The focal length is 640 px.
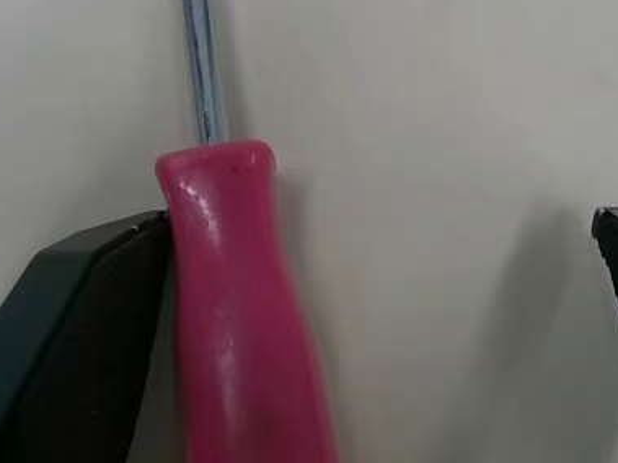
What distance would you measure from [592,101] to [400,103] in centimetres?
3.5

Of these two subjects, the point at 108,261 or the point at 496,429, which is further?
the point at 496,429

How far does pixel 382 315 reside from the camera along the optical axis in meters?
0.105

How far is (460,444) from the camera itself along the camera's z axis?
0.331ft

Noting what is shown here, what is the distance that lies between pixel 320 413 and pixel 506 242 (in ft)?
0.139

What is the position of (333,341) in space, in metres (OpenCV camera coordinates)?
(0.004, 0.017, 0.104)

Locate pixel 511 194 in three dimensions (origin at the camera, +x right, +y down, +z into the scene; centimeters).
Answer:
(3.4, -0.6, 10.9)

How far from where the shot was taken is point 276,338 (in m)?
0.090

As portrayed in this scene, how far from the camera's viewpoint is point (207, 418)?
0.283ft

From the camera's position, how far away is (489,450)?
10.1cm

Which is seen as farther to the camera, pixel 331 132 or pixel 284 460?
pixel 331 132

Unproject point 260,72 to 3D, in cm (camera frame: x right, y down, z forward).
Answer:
(-0.9, -2.8, 11.1)

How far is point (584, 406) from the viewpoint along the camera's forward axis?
0.101m

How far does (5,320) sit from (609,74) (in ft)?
0.345

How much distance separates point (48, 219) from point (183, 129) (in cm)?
2.6

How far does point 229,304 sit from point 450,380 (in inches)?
1.51

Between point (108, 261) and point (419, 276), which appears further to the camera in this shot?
point (419, 276)

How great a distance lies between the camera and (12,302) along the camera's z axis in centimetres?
6.8

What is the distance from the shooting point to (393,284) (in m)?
0.106

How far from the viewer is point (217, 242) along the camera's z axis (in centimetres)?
9.1

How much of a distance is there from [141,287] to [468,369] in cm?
5.2
